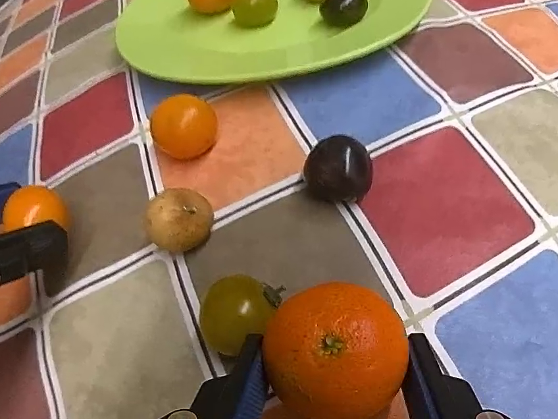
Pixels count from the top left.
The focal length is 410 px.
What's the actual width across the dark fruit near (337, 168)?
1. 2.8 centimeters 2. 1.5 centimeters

1

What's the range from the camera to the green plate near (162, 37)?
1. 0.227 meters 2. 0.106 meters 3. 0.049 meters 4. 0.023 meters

1

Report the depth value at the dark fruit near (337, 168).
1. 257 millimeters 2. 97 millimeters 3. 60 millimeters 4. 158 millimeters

4

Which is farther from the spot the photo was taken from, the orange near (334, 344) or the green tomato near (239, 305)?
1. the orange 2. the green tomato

2

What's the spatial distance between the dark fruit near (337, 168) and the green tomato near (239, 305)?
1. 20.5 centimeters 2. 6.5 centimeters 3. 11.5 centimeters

2

